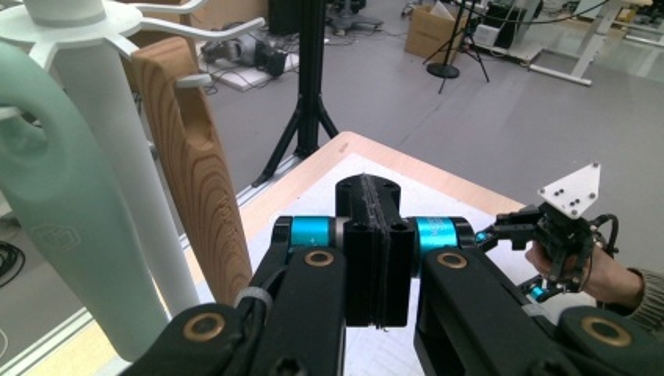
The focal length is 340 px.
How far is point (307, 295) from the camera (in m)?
0.06
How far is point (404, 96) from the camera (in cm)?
238.9
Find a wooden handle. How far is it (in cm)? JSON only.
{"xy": [187, 144], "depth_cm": 10.0}
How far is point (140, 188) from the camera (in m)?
0.14
